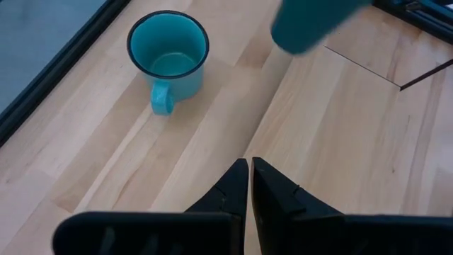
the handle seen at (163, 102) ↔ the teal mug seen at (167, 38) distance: 4.9 in.
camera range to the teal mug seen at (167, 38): 14.9 in.
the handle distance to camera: 12.8 in.
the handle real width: 1.3 in.
